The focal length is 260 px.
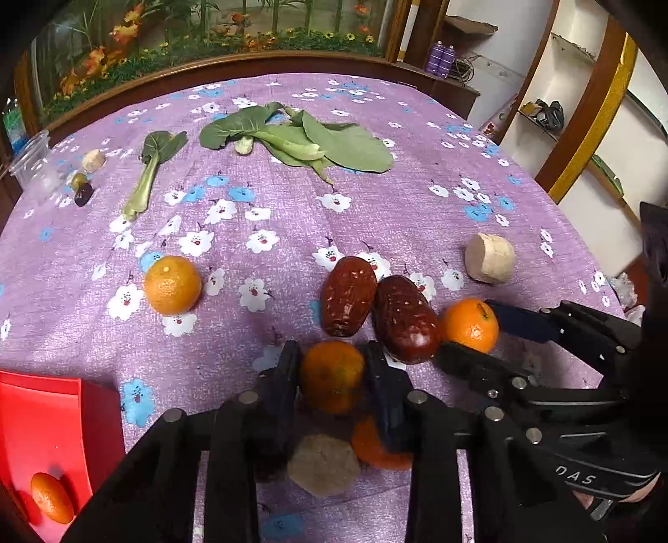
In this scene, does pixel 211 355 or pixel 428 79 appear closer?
pixel 211 355

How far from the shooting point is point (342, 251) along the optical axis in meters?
0.167

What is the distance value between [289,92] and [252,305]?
1.294ft

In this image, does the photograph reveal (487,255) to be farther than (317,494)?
Yes

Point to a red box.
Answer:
(54, 438)

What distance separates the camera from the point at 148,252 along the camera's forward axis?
0.473ft

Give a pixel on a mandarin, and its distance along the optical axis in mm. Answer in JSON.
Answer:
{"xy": [331, 376], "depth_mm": 100}

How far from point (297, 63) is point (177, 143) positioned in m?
1.002

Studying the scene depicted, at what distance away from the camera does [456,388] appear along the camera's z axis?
0.128 meters

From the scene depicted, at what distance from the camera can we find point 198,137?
23.4 centimetres

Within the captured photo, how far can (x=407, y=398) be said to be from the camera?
77mm

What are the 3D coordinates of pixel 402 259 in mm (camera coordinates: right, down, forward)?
(48, -15, 173)

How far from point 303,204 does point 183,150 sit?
0.546 ft

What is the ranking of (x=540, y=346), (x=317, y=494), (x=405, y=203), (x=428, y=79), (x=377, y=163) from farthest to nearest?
(x=428, y=79) > (x=377, y=163) > (x=405, y=203) > (x=540, y=346) > (x=317, y=494)

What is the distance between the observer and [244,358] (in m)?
0.121

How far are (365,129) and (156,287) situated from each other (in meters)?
0.283

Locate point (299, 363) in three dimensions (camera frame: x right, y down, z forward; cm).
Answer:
(-1.5, 3.6, 10.9)

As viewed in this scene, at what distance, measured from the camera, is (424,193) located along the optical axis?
0.728ft

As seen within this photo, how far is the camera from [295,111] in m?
0.286
